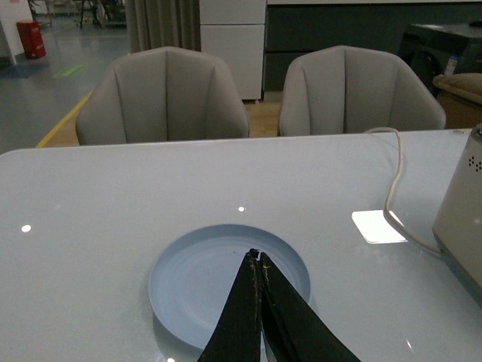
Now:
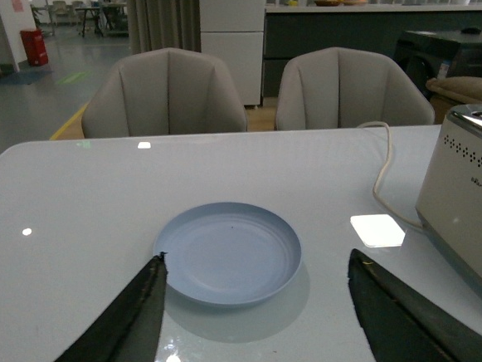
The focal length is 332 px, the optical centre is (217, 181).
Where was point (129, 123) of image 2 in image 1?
[126, 126]
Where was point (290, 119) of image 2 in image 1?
[294, 124]
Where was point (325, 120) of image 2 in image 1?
[330, 124]
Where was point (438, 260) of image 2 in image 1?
[458, 292]
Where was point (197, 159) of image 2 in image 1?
[196, 170]
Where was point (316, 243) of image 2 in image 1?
[325, 271]
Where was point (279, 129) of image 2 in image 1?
[282, 134]
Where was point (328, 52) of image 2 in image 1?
[335, 51]
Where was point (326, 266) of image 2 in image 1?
[337, 299]
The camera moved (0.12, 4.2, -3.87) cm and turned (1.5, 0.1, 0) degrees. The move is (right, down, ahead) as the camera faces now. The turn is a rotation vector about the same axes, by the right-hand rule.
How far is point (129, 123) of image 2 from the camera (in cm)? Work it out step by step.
In image 1: (126, 126)
Lens distortion: small
With the camera's turn undone = (126, 126) rotated by (-1.5, -0.1, 0) degrees = (126, 135)
Parallax in y = 135 - 123 = 12 px
Pixels from centre = 135 - 181 = -46 px
Depth = (focal length · move down - pixels from centre · move ahead) / parallax = (332 · 4.2 - (-46) · (-3.87)) / 12 = (1394.4 - 178.02) / 12 = 1216.38 / 12 = 101.4 cm
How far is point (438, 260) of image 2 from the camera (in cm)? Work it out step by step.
In image 1: (458, 292)
Lens distortion: small
With the camera's turn undone = (458, 292) rotated by (-1.5, -0.1, 0) degrees = (459, 302)
Parallax in y = 302 - 260 = 42 px
Pixels from centre = 302 - 181 = 121 px
Depth = (focal length · move down - pixels from centre · move ahead) / parallax = (332 · 4.2 - 121 · (-3.87)) / 42 = (1394.4 - (-468.27)) / 42 = 1862.67 / 42 = 44.3 cm
